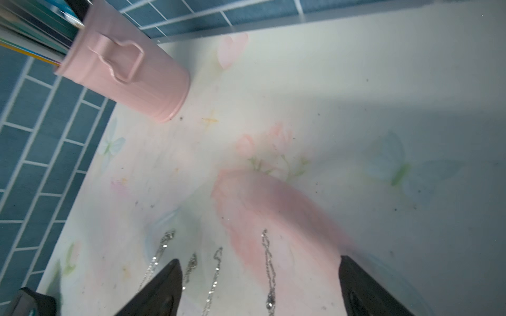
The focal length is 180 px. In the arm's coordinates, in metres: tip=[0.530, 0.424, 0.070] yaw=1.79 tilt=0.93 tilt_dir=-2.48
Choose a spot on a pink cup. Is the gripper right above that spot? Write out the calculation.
Pink cup: pixel (115, 62)
Where the gripper would land: (289, 256)
Offset right in the image ≈ -0.149 m
Offset up in the image ≈ 0.174 m
Image right, in the arm's axes = (cos(yaw), sin(yaw)) = (cos(1.79), sin(1.79)) = (-0.217, 0.976)
Image up, in the arm's axes = (-sin(yaw), cos(yaw)) = (-0.976, -0.217)
Move = offset right × image right + offset up × image up = -0.149 × (-0.217, 0.976) + 0.174 × (-0.976, -0.217) = (-0.137, -0.183) m
Goal = tip + move = (0.530, 0.424) + (-0.137, -0.183) = (0.393, 0.241) m
Length of the move = √((-0.137)² + (-0.183)²) = 0.229 m
Lined up (within 0.02 m)? 0.229 ≥ 0.02, so no
